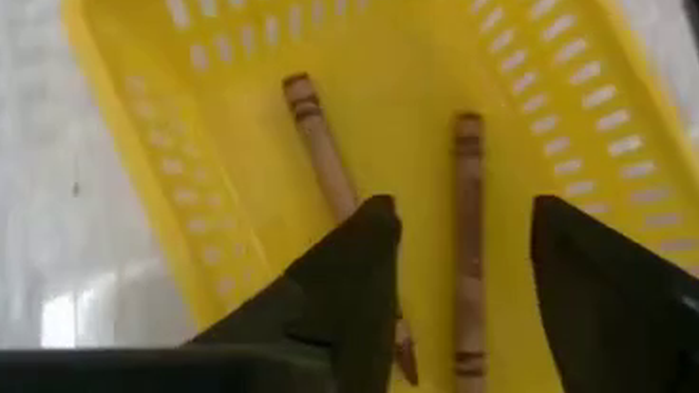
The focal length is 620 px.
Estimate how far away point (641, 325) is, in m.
0.066
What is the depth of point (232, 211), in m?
0.167
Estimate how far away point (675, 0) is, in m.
0.225
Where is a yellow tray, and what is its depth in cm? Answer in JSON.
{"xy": [156, 169], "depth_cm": 12.2}
